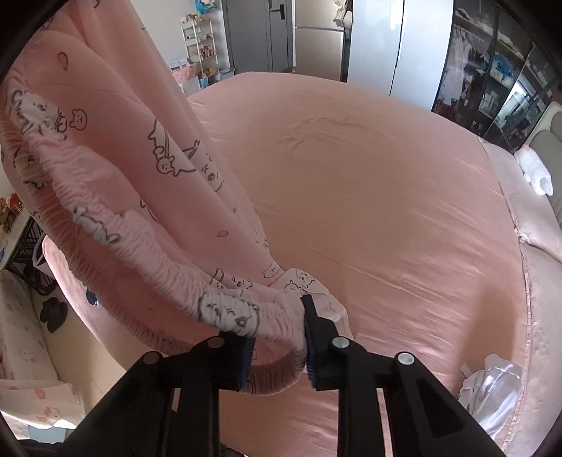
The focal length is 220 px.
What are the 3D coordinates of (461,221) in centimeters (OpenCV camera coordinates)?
(43.9, -5.7, 39.4)

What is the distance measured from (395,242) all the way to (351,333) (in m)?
0.201

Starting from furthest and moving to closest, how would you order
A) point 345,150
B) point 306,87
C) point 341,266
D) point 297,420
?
point 306,87
point 345,150
point 341,266
point 297,420

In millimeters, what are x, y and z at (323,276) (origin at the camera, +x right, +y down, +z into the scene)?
(70, 51, 352)

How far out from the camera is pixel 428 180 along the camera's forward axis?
18.56 inches

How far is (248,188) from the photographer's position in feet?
1.492

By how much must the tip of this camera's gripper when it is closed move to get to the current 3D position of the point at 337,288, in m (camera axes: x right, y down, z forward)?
(0.091, 0.033, 0.212)

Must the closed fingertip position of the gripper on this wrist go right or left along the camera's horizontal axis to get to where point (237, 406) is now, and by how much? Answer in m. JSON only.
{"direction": "left", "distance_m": 0.065}

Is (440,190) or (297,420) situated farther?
(440,190)

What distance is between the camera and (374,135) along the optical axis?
1.865 ft

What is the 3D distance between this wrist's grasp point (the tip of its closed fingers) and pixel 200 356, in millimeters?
64

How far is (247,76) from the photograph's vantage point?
3.000 feet

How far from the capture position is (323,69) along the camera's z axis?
1450 millimetres

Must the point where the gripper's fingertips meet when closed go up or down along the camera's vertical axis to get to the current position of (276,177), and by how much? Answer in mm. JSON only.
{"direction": "up", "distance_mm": 188}

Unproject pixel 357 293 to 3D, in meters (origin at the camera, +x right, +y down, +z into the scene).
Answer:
(0.125, 0.078, 0.336)

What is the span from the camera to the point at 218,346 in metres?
0.084

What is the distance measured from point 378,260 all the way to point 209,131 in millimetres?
602

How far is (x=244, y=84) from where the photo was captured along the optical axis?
0.833 m

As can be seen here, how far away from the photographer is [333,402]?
0.242m

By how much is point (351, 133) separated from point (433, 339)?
57.7cm

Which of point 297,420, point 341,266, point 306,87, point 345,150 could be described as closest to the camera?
point 297,420

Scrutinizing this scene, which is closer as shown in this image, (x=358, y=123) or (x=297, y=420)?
(x=297, y=420)

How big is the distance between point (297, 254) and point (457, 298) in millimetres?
328

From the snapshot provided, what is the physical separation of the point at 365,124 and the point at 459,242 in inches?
18.78

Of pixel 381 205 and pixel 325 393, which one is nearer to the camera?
pixel 325 393

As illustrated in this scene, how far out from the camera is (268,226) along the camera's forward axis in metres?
0.404

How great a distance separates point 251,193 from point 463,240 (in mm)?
493
